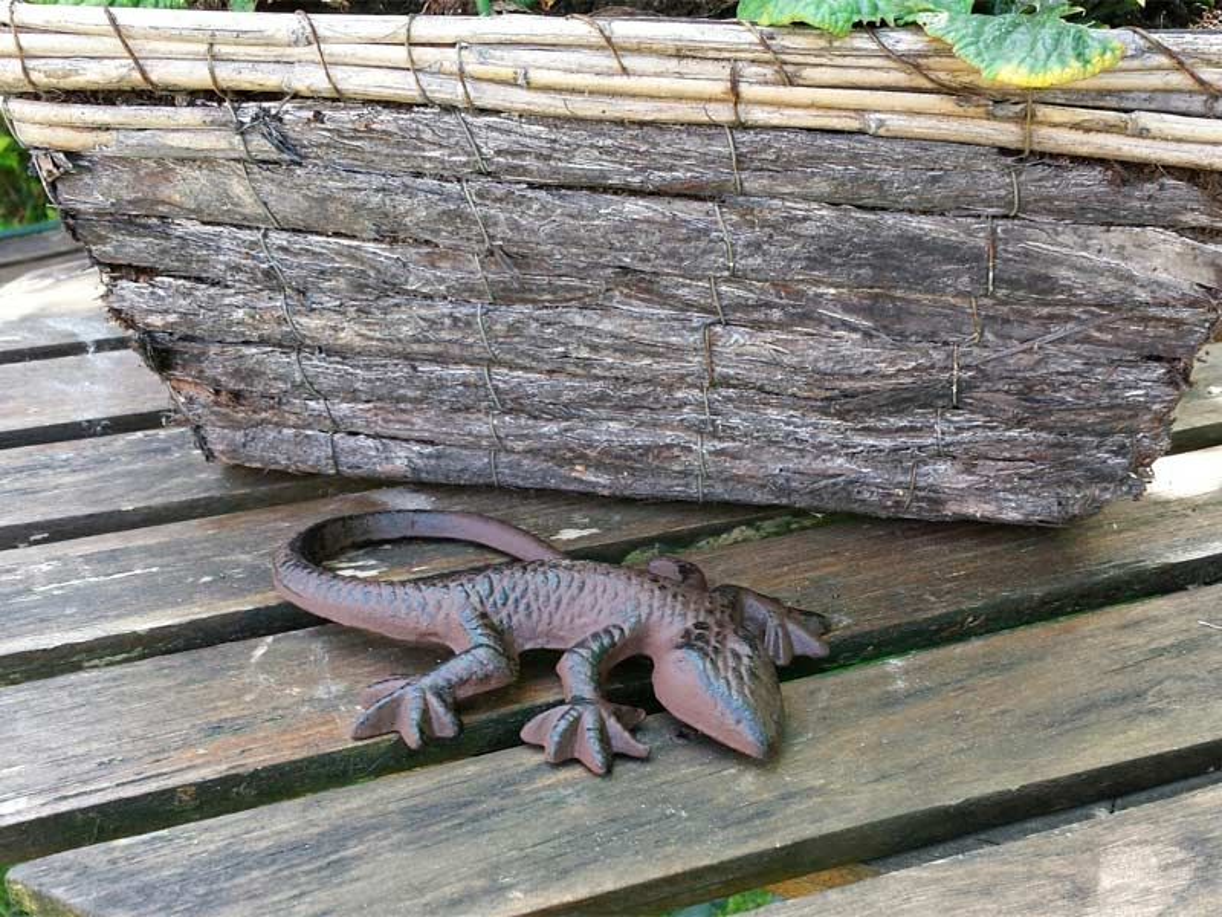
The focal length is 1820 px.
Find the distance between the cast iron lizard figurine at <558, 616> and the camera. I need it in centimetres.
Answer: 61.8 centimeters.
